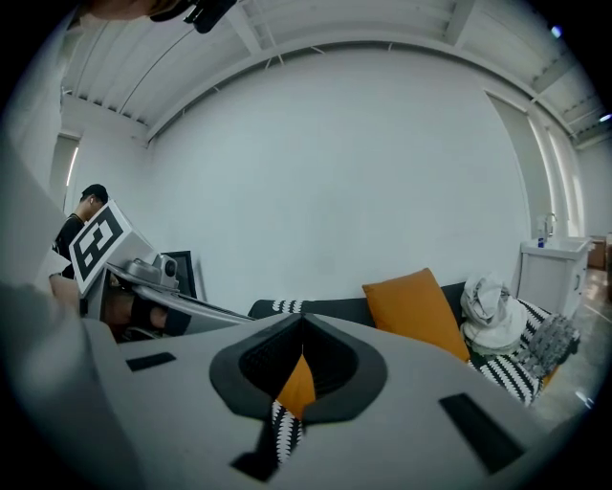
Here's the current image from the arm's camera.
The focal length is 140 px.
How far is pixel x=368, y=135 from me, looking through this camera (inches)? Tell me briefly.
Estimated at 28.0 inches.

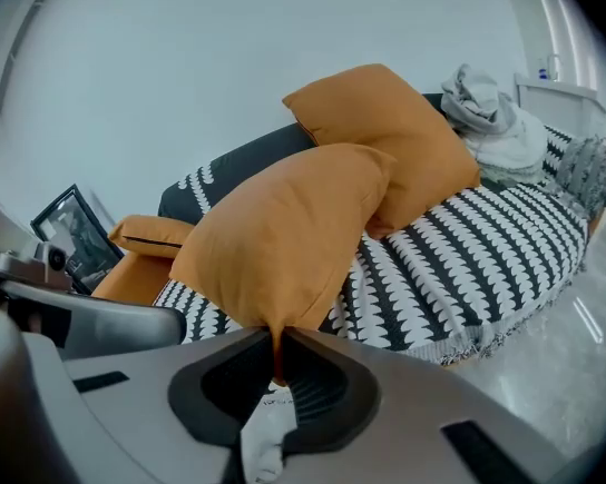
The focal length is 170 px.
How far is pixel x=428, y=329 from me, looking through this camera (inches)? Tell me briefly.
Estimated at 8.0 inches.

